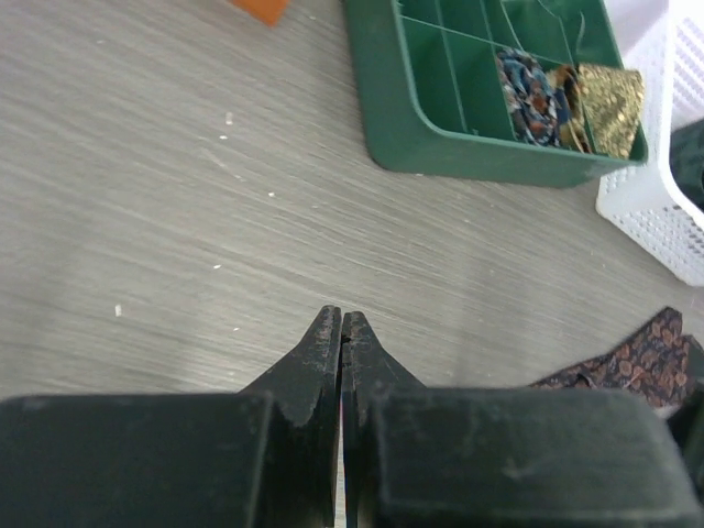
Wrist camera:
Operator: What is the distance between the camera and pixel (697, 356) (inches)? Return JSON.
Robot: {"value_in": 22.9}
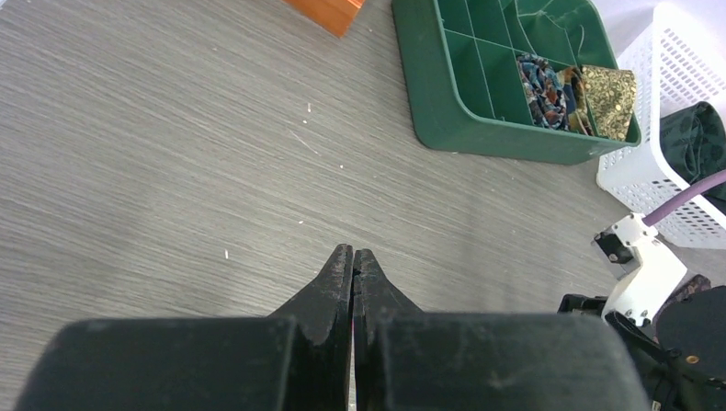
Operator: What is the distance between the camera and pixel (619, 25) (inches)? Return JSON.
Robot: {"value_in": 26.0}
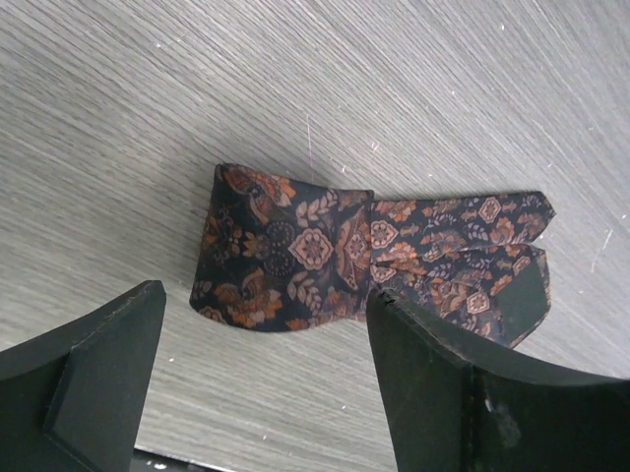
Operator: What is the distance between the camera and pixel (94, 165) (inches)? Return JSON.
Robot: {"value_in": 6.5}
